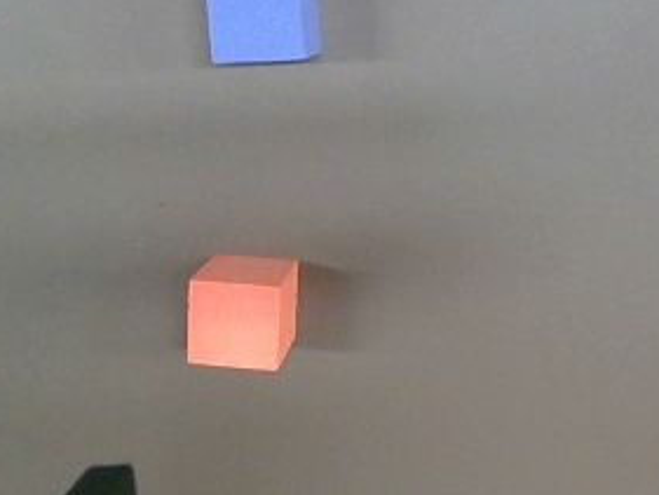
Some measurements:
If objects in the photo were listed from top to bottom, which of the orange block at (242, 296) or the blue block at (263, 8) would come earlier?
the blue block
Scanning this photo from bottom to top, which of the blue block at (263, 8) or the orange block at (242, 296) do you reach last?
the blue block
